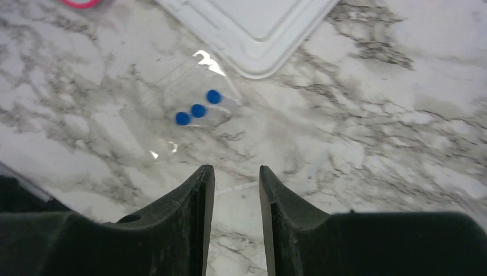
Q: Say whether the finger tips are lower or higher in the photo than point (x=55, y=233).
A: higher
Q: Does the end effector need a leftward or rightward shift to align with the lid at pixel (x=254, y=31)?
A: right
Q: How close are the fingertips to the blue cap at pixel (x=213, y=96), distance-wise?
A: approx. 16.8 cm
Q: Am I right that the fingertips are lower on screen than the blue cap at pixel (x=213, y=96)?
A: yes
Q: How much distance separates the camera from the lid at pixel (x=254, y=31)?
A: approx. 28.7 cm
